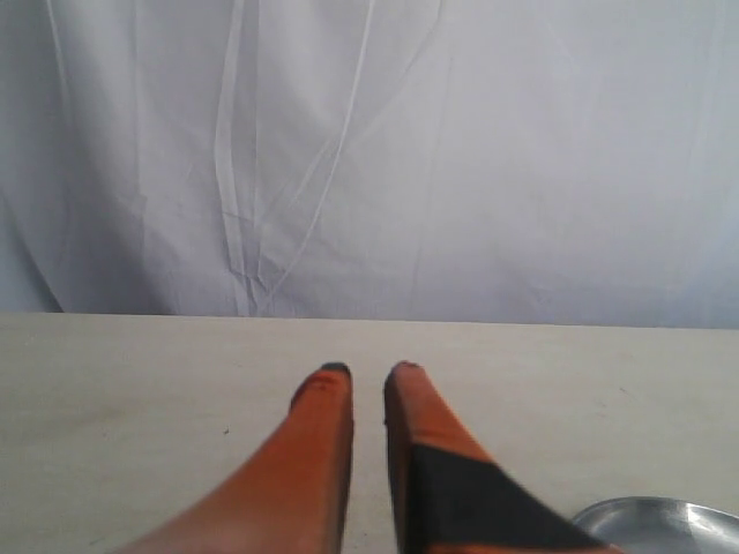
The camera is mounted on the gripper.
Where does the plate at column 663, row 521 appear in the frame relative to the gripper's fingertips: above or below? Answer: below
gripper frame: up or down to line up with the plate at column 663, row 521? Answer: down
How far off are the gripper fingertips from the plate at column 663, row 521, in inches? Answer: ~13 inches
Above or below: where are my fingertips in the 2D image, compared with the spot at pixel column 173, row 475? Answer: above
